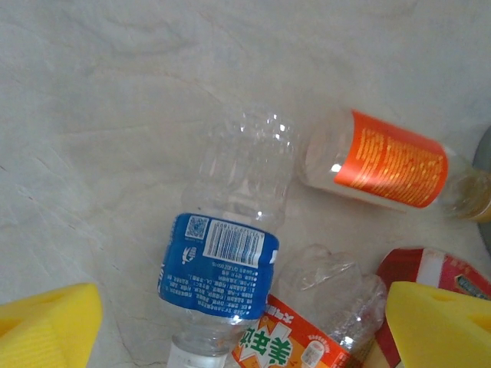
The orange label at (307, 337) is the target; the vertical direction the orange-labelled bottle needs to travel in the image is down.
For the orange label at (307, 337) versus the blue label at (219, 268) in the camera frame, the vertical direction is down.
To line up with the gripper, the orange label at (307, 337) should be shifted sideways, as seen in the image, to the left.
